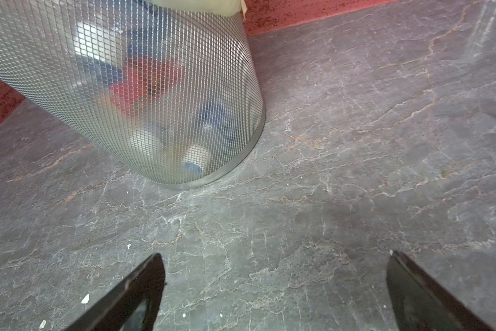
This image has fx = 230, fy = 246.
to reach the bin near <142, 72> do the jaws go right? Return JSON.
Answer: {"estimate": false}
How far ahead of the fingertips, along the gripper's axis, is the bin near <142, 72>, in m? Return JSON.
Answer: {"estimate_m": 0.127}
